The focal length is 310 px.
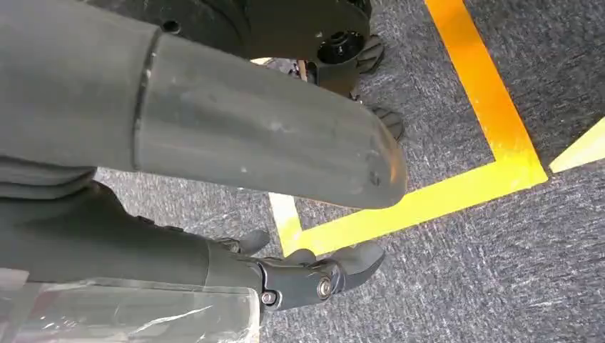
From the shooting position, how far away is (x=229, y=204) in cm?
77.2

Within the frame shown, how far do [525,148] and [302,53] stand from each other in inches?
17.15

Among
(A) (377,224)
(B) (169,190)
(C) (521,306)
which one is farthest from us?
(B) (169,190)

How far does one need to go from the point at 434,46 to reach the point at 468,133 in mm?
188

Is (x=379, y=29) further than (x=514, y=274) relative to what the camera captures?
Yes

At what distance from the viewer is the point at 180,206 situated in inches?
33.29

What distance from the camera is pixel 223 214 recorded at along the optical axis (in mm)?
775

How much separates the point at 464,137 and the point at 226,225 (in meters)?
0.558

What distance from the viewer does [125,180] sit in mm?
967

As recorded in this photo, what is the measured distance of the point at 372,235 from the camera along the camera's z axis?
59.9 centimetres

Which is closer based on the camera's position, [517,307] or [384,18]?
[517,307]

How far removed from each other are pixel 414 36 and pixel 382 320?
554 mm

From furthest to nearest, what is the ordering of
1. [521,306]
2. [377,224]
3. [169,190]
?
[169,190], [377,224], [521,306]

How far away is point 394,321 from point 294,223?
274 mm

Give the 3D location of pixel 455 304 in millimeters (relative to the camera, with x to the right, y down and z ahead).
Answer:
(257, 220, 516)

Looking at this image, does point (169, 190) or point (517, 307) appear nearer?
point (517, 307)

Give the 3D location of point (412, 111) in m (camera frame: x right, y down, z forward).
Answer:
(0.213, -0.122, 0.601)

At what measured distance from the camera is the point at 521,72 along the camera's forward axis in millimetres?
524

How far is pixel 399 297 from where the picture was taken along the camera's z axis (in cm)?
55.9

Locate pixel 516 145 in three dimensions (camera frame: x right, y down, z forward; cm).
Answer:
(35.8, -4.8, 51.2)

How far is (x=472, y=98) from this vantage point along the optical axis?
0.554m

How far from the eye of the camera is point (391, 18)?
0.650 metres

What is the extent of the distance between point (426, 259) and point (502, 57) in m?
0.382
